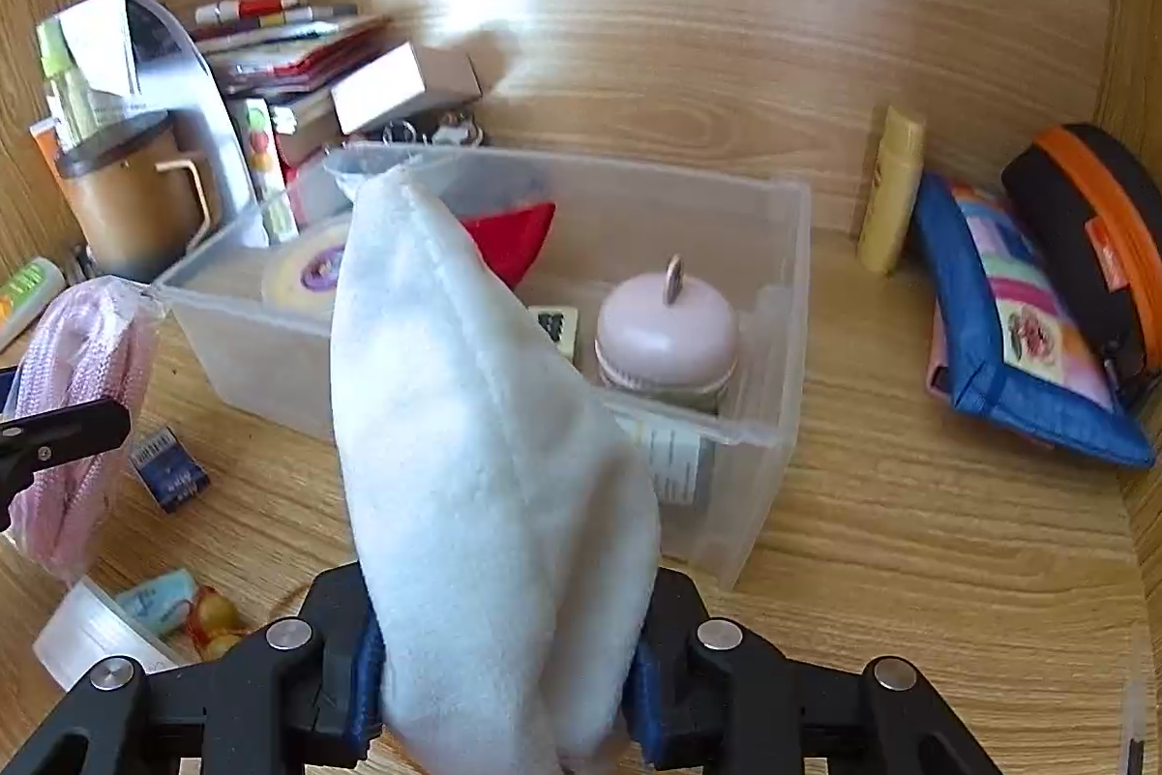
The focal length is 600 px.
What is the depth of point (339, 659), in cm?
7.3
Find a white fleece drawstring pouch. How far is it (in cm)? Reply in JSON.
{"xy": [489, 487], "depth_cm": 7.6}
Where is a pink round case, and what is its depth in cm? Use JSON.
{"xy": [666, 331], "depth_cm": 22.7}
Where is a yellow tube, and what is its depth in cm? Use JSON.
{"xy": [895, 187], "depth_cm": 27.0}
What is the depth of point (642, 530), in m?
0.09
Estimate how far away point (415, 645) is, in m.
0.07
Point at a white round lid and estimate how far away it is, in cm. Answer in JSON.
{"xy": [91, 631], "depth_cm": 12.5}
